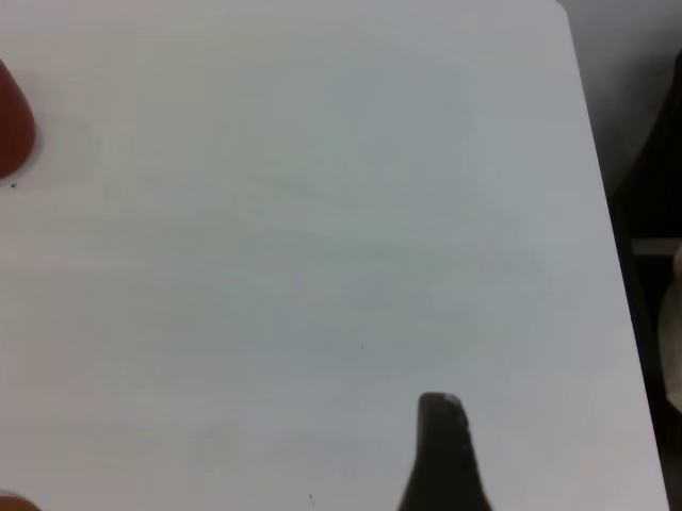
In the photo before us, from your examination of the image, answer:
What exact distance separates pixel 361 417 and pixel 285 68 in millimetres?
334

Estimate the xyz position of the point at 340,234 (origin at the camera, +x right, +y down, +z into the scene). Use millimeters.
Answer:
(4, -21, 517)

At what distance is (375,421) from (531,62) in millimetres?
396

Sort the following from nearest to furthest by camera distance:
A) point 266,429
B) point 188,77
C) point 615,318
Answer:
point 266,429 → point 615,318 → point 188,77

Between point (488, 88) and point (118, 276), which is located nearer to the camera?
point (118, 276)

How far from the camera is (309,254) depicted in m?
0.505

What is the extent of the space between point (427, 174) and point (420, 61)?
0.136m

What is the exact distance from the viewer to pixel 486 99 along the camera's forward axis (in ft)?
1.989

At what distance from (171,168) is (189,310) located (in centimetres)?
13.1

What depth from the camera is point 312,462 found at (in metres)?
0.425

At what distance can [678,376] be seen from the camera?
0.642 metres

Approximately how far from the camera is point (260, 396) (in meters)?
0.444

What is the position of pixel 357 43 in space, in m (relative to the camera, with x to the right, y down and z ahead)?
(0.022, -0.211, 0.630)

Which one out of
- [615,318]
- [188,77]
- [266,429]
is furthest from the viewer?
[188,77]

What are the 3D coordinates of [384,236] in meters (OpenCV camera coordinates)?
(0.039, -0.019, 0.519)

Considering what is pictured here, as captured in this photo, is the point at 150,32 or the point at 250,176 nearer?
the point at 250,176

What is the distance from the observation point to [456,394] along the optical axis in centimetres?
45.8

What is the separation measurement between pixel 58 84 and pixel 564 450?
50.3 centimetres

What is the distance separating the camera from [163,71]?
58.7 cm

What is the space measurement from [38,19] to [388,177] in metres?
0.358

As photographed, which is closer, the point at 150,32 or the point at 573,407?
the point at 573,407

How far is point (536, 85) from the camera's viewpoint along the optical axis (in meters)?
0.621

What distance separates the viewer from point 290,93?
0.589 m
